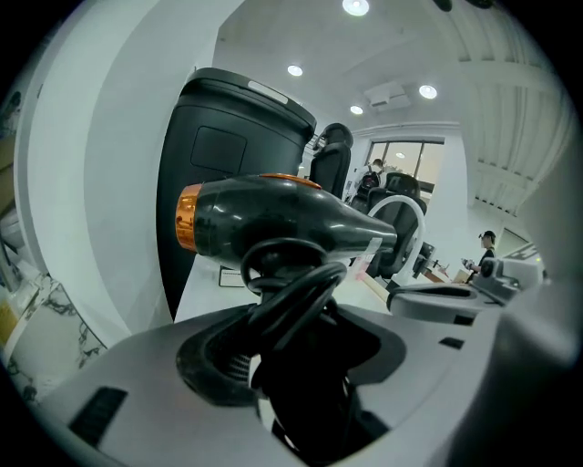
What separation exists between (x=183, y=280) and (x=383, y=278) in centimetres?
130.0

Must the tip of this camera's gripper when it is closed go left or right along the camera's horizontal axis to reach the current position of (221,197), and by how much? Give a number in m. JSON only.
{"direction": "left", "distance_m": 0.061}

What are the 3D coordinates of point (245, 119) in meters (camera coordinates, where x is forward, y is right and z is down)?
(0.351, -0.146, -0.367)

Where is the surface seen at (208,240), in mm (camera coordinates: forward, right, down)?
(98, -65, 4)

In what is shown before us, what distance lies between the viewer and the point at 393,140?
4.327 metres

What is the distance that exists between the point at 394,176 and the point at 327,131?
617 mm

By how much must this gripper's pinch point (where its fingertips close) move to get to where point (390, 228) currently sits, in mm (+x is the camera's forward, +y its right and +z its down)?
(36, 112, -61)

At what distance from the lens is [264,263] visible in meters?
0.100

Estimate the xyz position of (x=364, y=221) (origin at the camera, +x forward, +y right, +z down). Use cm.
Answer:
(12.4, 7.1, -1.4)

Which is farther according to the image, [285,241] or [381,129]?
[381,129]

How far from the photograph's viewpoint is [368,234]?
4.94 inches

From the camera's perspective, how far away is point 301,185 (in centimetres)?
10.7

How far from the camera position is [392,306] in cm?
10.5

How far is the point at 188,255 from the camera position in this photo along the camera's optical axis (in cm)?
43.2

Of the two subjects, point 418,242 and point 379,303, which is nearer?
point 418,242

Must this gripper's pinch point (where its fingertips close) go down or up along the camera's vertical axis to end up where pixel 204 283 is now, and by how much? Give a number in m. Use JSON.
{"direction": "down", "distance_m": 0.060}

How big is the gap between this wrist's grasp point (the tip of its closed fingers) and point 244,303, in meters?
0.238

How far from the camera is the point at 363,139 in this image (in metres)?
5.386

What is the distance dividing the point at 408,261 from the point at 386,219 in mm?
941

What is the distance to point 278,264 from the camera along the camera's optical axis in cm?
10.0

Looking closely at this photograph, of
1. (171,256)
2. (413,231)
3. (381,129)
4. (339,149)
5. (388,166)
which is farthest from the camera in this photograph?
(388,166)

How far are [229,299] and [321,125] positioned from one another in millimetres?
6905

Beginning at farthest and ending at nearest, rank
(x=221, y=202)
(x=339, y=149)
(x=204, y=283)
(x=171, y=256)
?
1. (x=339, y=149)
2. (x=171, y=256)
3. (x=204, y=283)
4. (x=221, y=202)

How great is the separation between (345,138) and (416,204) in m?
0.549

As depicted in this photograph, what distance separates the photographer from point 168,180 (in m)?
0.327

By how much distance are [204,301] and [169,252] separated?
1.001 ft

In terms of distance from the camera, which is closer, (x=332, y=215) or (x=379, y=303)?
(x=332, y=215)
